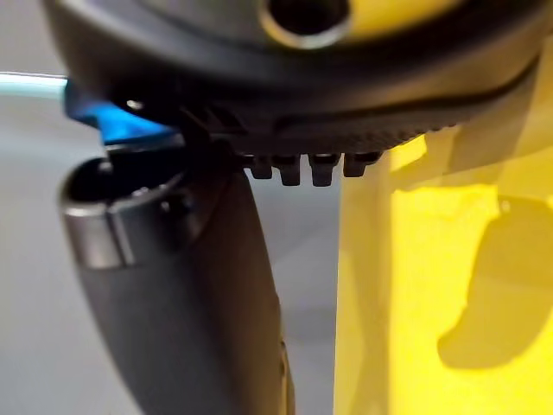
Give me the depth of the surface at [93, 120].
7 cm from the camera.
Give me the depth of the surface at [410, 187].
21 cm from the camera.
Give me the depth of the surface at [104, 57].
6 cm from the camera.
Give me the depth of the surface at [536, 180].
11 cm from the camera.
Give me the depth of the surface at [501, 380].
12 cm from the camera.
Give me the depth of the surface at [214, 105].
6 cm from the camera.
